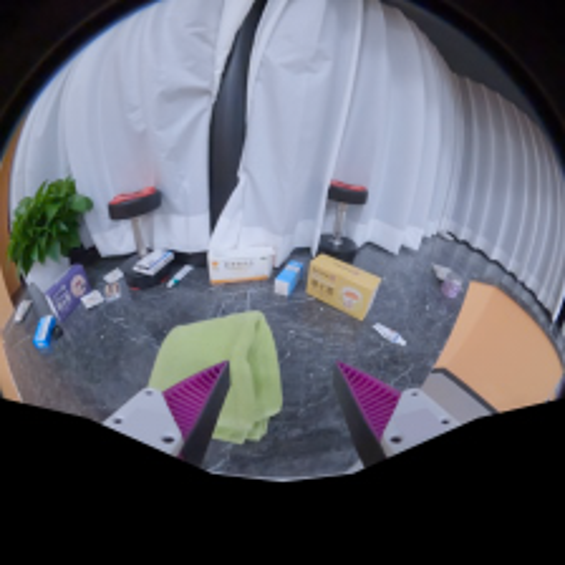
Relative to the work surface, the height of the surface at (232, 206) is 195mm.
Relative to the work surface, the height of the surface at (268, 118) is 437mm.
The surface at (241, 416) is 26mm above the work surface.
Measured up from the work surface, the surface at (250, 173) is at 285mm.
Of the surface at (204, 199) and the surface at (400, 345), the surface at (204, 199) is higher.
